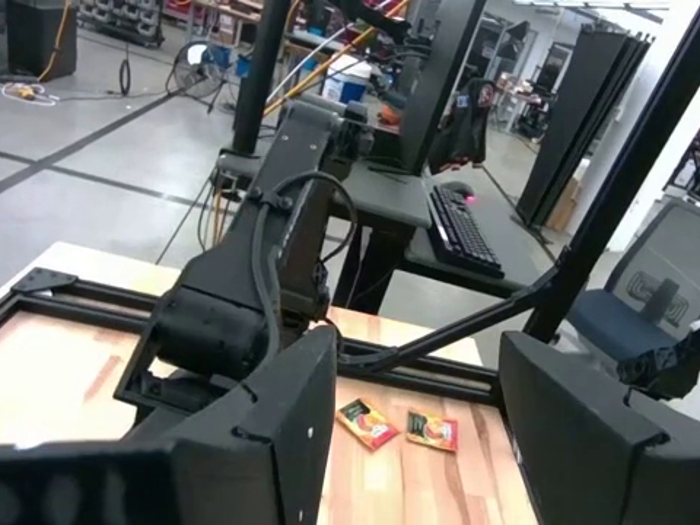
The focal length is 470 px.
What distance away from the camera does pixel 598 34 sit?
3.309 m

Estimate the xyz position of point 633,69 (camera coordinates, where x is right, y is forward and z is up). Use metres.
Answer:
(2.058, 3.277, 1.403)

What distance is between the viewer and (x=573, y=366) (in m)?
0.082

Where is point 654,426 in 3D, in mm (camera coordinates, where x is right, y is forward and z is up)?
(42, 61, -22)

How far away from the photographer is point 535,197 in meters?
3.530

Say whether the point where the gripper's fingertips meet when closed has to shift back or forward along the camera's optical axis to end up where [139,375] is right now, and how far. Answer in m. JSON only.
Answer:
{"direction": "forward", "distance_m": 0.179}

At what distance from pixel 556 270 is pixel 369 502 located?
390 mm

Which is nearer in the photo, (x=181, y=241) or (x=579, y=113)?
(x=181, y=241)

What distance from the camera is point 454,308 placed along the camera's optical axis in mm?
2536

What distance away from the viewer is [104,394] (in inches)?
23.10

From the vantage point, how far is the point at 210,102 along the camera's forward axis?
4577mm

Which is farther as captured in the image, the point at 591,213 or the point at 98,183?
the point at 98,183

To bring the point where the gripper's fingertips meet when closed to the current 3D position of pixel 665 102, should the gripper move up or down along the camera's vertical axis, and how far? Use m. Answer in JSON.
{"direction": "up", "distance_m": 0.206}

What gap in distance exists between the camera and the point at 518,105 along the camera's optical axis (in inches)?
195.73

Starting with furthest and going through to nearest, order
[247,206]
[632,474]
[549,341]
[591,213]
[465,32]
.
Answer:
[465,32] → [549,341] → [591,213] → [247,206] → [632,474]

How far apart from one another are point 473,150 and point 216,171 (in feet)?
9.199

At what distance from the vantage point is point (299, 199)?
35.4 cm

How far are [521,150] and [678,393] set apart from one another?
462.3cm

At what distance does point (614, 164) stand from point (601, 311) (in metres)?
1.900

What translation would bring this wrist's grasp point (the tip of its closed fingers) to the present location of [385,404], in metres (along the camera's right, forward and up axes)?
(0.036, 0.585, -0.190)

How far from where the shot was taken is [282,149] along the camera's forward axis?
37.3cm

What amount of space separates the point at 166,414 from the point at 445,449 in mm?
471

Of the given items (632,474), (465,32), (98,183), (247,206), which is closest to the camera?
(632,474)

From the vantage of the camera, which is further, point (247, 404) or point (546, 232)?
point (546, 232)

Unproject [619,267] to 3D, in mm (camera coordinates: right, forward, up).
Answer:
(1485, 2497, -28)

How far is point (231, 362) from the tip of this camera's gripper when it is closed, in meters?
0.202

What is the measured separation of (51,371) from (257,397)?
63.8 cm
